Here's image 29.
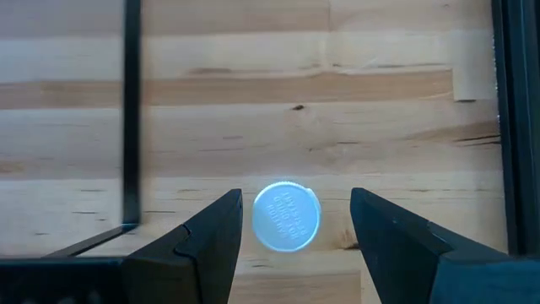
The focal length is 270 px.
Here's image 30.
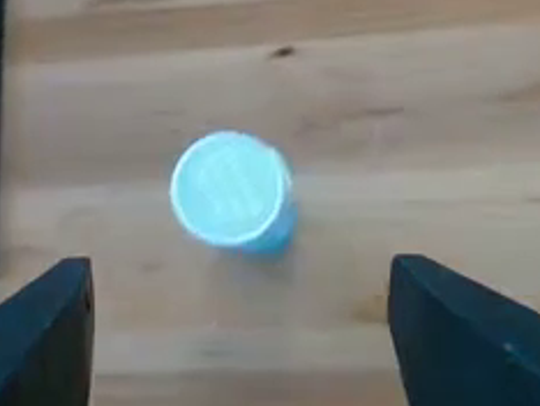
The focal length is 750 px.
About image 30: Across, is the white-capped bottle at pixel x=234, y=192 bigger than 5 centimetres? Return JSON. {"answer": false}
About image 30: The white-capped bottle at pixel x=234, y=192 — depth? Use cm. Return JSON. {"answer_cm": 17.3}
